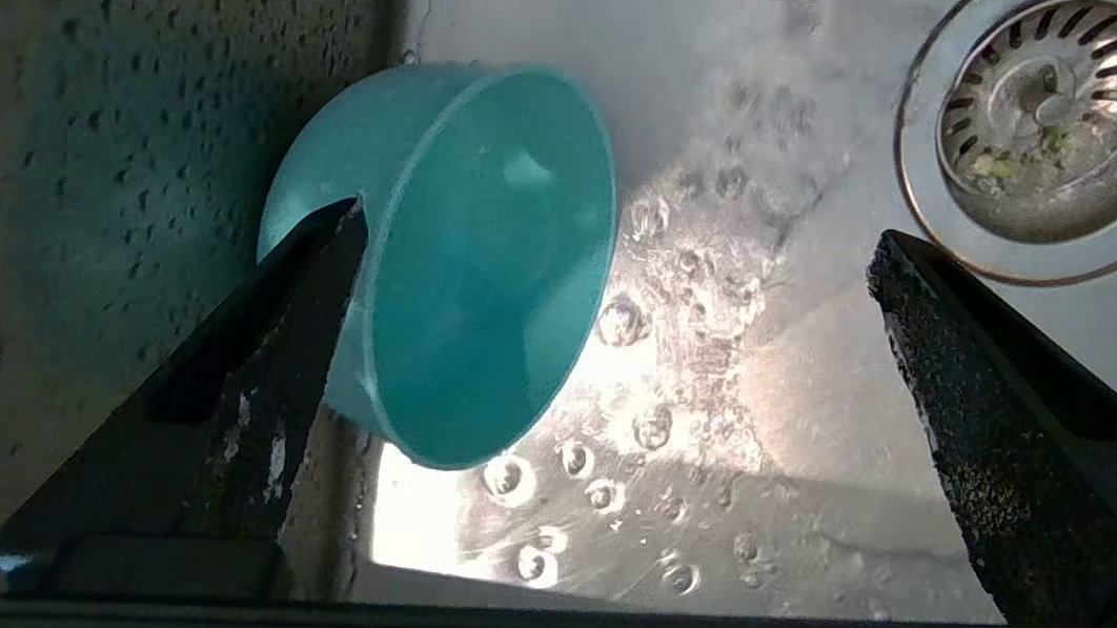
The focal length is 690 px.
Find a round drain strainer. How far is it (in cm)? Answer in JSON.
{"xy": [1053, 97], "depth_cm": 24.9}
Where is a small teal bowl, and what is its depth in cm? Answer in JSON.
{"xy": [464, 146], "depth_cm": 23.1}
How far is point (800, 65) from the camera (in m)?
0.24
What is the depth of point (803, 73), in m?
0.24
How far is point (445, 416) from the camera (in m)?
0.21
